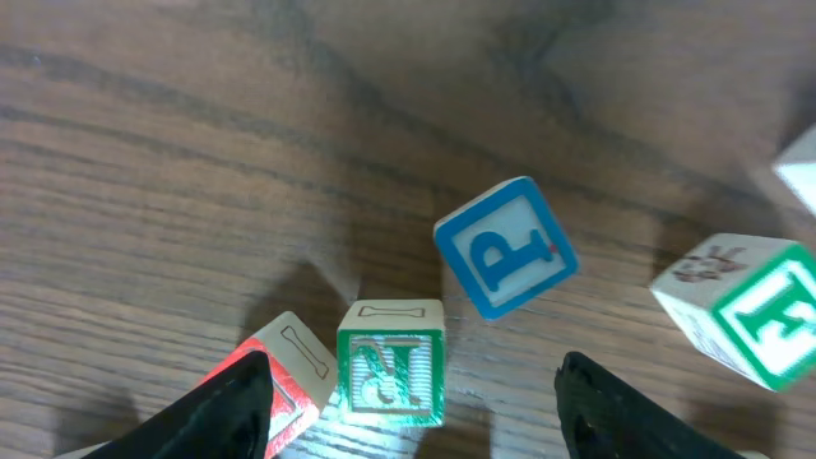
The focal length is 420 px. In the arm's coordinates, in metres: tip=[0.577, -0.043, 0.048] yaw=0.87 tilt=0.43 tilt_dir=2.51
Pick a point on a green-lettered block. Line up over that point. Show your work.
Green-lettered block: at (392, 329)
Spot straight below the gripper: (409, 351)
Gap right in the image: about -0.005 m
Gap up in the image: about 0.006 m
Image right, in the arm's axes = (cos(yaw), sin(yaw)) = (cos(0.87), sin(0.87)) = (0.645, 0.764)
Image up, in the arm's axes = (-sin(yaw), cos(yaw)) = (-0.764, 0.645)
Move = gap right * image right + gap up * image up = -0.005 * (0.645, 0.764) + 0.006 * (-0.764, 0.645) = (-0.008, 0.000) m
Goal = tip + move = (0.577, -0.043) + (-0.008, 0.000) = (0.569, -0.043) m
Length of the move = sqrt((-0.008)^2 + 0.000^2) = 0.008 m
Lined up already (within 0.02 m)? 0.008 < 0.02, so yes
